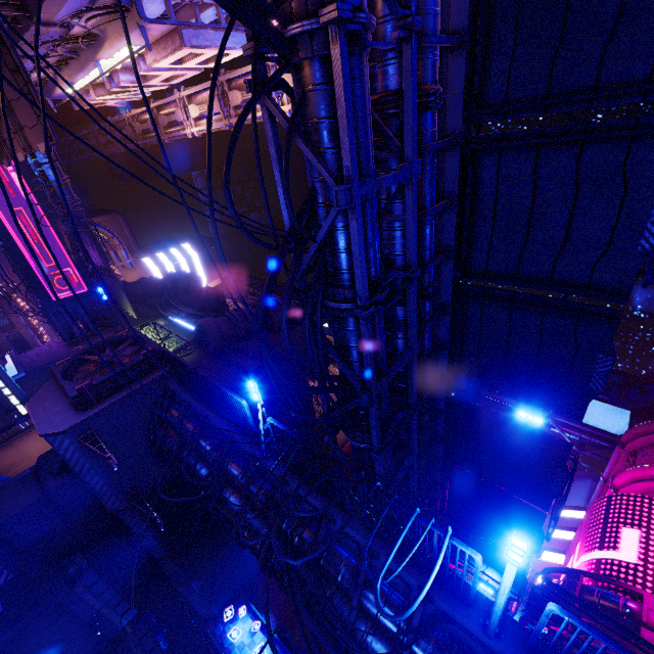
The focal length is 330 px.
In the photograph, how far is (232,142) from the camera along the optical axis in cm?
534

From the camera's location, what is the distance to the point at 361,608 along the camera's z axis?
9188 millimetres

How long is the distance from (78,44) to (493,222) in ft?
62.1

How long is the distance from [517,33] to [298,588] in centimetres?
1517

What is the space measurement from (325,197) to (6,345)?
57.3 m

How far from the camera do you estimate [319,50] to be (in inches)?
210

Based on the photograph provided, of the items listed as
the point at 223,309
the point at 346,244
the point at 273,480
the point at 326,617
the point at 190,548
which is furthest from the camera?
the point at 223,309

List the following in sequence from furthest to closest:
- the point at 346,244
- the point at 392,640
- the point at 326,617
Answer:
the point at 326,617
the point at 392,640
the point at 346,244

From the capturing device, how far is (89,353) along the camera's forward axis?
56.8 feet

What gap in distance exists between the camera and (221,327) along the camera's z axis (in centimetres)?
2405

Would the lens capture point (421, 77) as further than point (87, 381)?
No

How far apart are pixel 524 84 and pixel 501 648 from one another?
12.2 meters

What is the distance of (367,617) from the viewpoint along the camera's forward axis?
9000 mm

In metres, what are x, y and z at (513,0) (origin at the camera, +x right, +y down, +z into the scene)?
(3.98, -6.96, 6.97)

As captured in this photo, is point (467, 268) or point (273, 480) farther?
point (273, 480)

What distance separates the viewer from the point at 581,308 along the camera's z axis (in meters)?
8.97

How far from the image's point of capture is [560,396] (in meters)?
10.5

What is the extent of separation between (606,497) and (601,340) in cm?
1882

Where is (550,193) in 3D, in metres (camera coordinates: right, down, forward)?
(5.61, -3.35, 8.21)

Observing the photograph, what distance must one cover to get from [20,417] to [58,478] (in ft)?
15.1

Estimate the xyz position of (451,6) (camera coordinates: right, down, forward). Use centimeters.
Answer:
(278, -718, 733)

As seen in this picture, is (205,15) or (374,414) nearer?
(374,414)

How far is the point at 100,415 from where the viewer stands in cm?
1441
